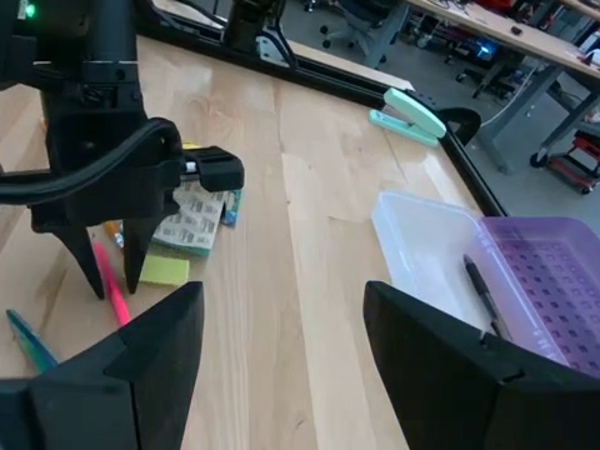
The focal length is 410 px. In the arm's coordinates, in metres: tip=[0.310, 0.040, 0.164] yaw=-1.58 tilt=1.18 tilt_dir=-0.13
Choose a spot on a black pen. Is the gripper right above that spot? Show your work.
Black pen: pixel (471, 268)
Where the gripper would land: below the image
Error right in the image ≈ 0.298 m
Error up in the image ≈ 0.224 m
Image right, in the arm's axes = (cos(yaw), sin(yaw)) = (cos(-1.58), sin(-1.58)) = (-0.009, -1.000)
Image up, in the arm's axes = (-sin(yaw), cos(yaw)) = (1.000, -0.009)
Move = error right × image right + error up × image up = 0.298 × (-0.009, -1.000) + 0.224 × (1.000, -0.009) = (0.221, -0.300) m
Target = tip + move = (0.310, 0.040) + (0.221, -0.300) = (0.531, -0.260) m
Length of the move = √(0.221² + (-0.300)²) = 0.373 m
Lined up (within 0.02 m)? 0.373 ≥ 0.02, so no
